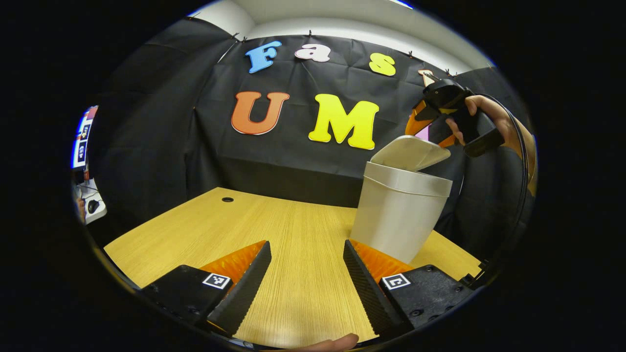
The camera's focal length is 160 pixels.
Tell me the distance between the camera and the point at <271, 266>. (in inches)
11 in
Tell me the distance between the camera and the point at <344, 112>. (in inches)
28 in
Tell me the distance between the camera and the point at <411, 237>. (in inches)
11 in
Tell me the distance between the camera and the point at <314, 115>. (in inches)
28 in
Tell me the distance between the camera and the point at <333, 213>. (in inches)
25 in
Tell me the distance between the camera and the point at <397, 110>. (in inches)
27 in
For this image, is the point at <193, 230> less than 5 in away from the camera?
Nope
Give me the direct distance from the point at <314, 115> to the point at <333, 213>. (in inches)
21 in
